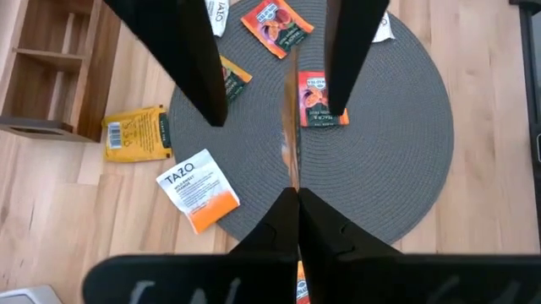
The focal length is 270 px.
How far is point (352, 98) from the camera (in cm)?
36.2
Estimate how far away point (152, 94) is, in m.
0.336
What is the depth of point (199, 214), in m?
0.311
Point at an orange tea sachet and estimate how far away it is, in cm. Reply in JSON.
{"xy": [273, 21], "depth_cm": 36.3}
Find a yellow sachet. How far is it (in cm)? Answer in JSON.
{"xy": [138, 143], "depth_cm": 31.7}
